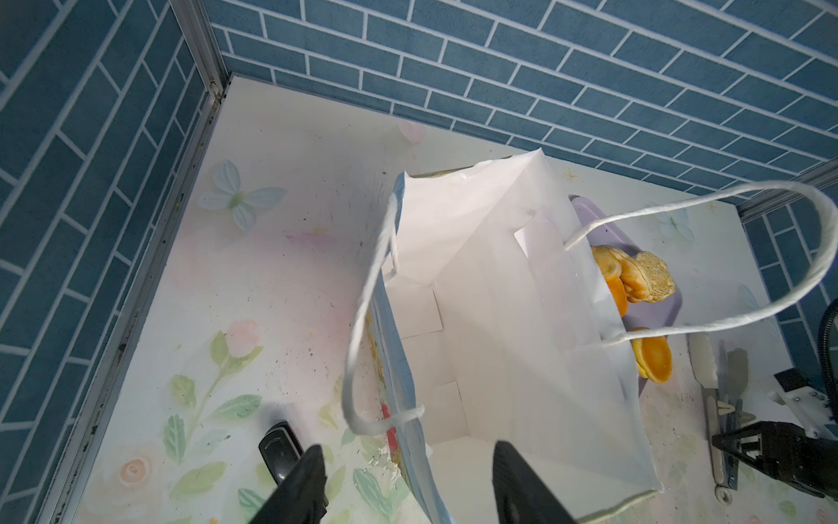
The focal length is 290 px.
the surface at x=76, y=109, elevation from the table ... 12.3 centimeters
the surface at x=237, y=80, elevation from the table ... 0.0 centimeters
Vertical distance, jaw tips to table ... 31.7 centimeters
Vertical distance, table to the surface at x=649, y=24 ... 22.7 centimeters
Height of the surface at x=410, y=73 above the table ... 7.4 centimeters
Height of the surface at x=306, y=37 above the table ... 7.8 centimeters
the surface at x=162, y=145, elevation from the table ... 1.9 centimeters
